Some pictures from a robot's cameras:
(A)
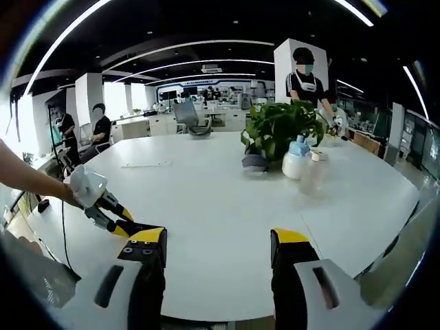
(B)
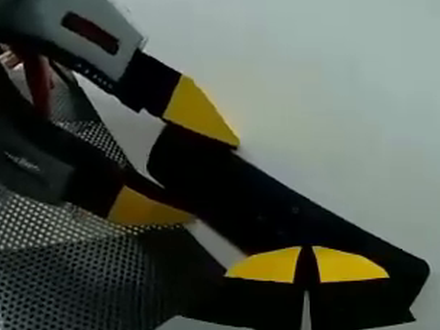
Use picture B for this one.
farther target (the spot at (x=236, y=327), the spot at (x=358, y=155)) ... the spot at (x=358, y=155)
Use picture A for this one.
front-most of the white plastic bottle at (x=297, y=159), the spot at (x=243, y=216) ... the spot at (x=243, y=216)
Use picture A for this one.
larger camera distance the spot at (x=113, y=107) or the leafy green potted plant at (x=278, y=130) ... the spot at (x=113, y=107)
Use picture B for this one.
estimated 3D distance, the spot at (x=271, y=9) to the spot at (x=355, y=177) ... 11.4 centimetres
